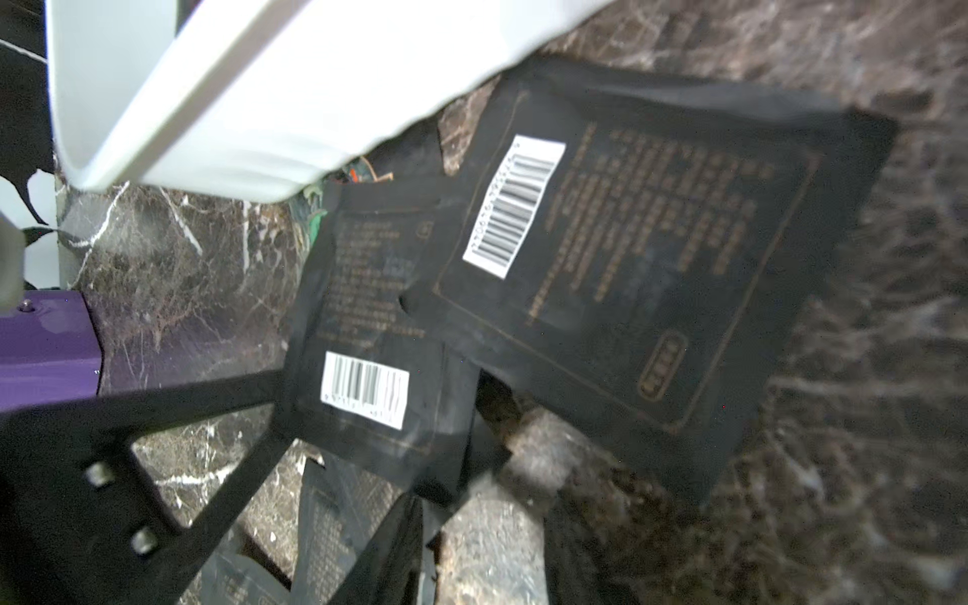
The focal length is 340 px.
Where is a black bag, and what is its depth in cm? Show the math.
Location: (667, 198)
Endpoints: (471, 147), (795, 313)
Size in pixels = √((795 − 471)² + (313 − 147)²) = 364 px
Physical size ≈ 8.7 cm
Distance = focal length × physical size / size in pixels = 340 × 8.7 / 364 = 8.1 cm
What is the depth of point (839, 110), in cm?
6.7
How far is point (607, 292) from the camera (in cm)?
7.9
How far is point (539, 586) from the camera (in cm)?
9.8
